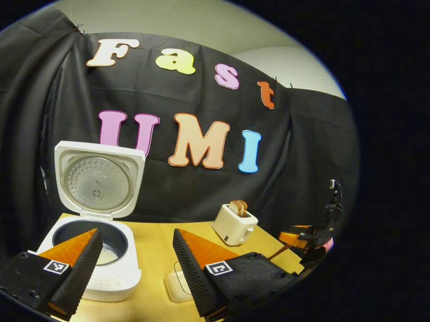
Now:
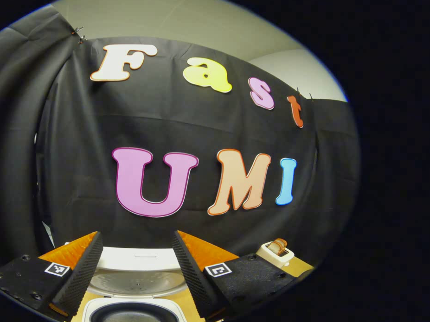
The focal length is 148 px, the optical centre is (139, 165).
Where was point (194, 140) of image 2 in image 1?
[158, 106]
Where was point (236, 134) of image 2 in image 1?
[195, 104]
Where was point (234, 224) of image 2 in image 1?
[197, 181]
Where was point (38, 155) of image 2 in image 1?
[45, 115]
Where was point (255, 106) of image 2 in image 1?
[218, 85]
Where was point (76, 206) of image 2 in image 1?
hidden
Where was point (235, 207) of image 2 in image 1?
[195, 163]
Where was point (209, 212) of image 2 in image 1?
[170, 162]
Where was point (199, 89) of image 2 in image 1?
[167, 71]
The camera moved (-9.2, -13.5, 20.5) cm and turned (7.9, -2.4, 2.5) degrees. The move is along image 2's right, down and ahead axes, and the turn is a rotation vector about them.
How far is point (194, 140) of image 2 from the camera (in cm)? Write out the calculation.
In image 1: (158, 106)
Lens distortion: too large to triangulate
Estimated depth ≈ 50.8 cm
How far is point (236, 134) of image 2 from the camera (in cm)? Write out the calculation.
In image 1: (195, 104)
Lens distortion: too large to triangulate
Estimated depth ≈ 49.1 cm
